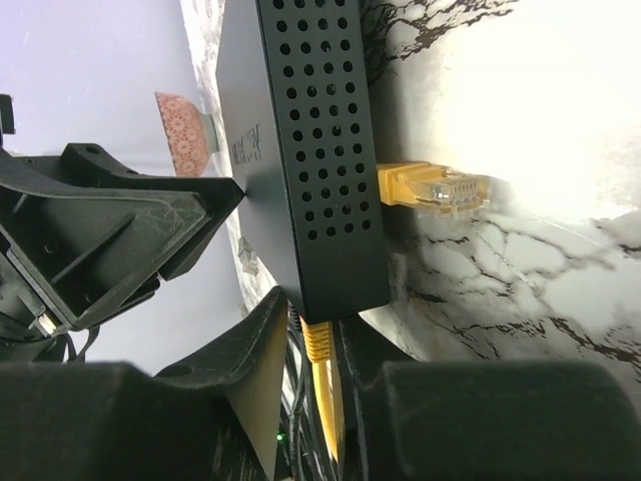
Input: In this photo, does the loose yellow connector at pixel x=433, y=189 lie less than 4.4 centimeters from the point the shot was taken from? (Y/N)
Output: N
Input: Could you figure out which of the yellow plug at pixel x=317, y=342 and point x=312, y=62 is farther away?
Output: The yellow plug at pixel x=317, y=342 is farther.
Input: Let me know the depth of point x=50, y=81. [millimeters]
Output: Approximately 507 millimeters.
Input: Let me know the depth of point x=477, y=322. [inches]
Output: Close to 4.0 inches.
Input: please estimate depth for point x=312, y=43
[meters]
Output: About 0.092 meters.
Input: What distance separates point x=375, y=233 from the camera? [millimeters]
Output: Around 104 millimeters.
